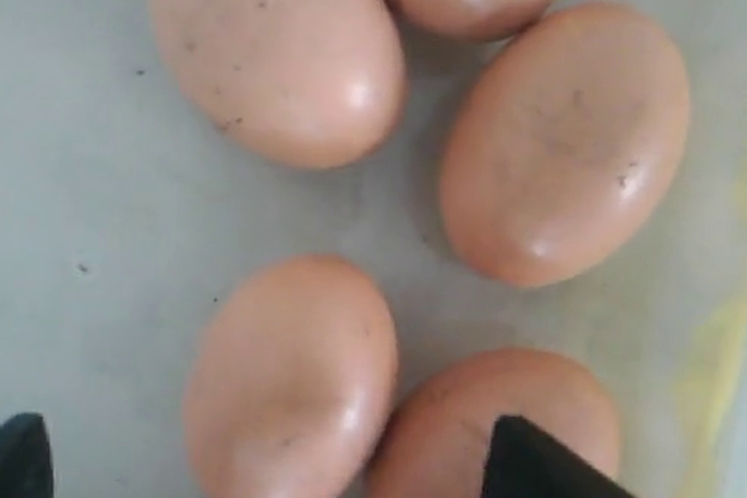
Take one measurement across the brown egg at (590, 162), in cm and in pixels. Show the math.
True span ~ 3.9 cm
Endpoints: (476, 86), (654, 205)
Span in the image = sqrt((654 - 476)**2 + (205 - 86)**2) = 214 px
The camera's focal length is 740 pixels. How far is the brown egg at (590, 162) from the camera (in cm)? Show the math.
Distance from the camera = focal length * true span / span in the image = 740 * 3.9 / 214 = 13.5 cm
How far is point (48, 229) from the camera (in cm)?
18.6
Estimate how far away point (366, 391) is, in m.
0.142
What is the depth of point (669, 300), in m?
0.177
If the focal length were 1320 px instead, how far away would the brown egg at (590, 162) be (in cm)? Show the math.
Distance from the camera = focal length * true span / span in the image = 1320 * 3.9 / 214 = 24.1 cm
